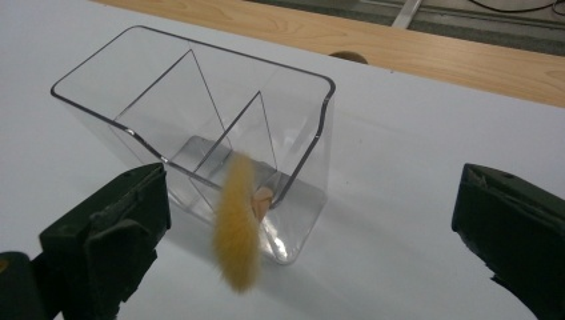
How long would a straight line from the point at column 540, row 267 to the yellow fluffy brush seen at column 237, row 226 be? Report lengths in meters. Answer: Close to 0.066m.
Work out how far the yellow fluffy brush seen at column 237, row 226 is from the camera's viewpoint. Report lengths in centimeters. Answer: I'd say 5.6cm.
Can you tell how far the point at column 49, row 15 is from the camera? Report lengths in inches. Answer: Around 15.8in.
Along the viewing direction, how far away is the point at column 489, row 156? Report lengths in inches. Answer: 8.2in from the camera.
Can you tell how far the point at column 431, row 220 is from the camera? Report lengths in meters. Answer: Its depth is about 0.188m.
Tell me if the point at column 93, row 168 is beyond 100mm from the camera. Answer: yes
